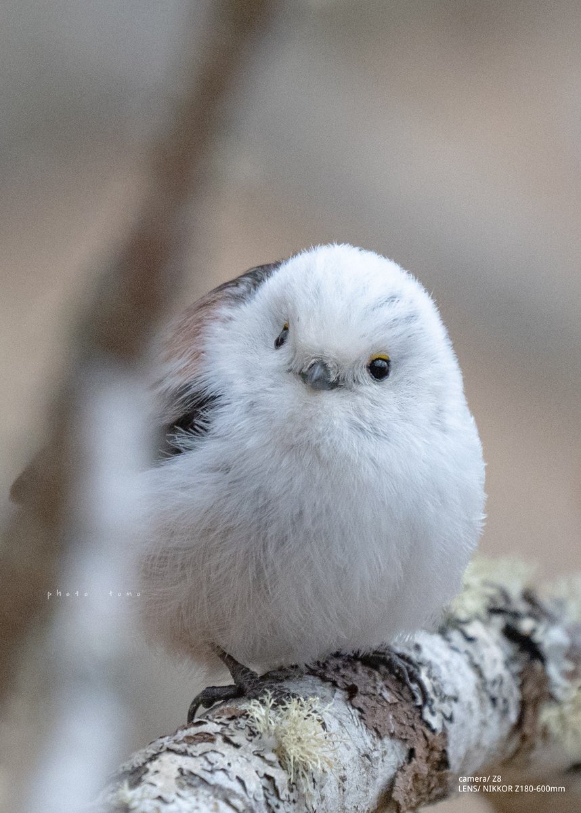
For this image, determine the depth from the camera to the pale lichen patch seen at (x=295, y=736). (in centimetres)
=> 15.6 cm.
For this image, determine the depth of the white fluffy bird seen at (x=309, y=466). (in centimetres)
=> 16.6 cm.
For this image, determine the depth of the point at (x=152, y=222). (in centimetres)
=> 15.3 cm.
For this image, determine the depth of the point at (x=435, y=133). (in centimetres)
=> 21.1 cm.
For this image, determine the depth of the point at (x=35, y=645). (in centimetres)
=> 14.4 cm.
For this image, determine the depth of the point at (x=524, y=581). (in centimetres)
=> 21.3 cm.
